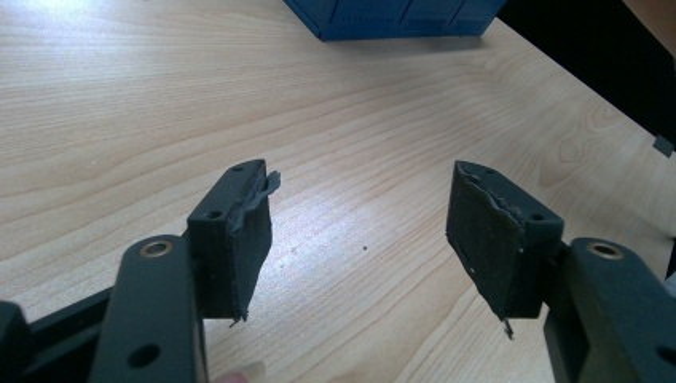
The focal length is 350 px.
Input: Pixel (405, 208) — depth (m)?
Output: 0.196 metres
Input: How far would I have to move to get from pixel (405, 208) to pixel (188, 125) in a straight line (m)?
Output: 0.124 metres
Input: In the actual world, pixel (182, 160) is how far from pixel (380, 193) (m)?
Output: 0.104 metres
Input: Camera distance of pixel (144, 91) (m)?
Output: 0.180 metres
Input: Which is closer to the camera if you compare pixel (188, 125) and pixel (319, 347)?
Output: Pixel (319, 347)
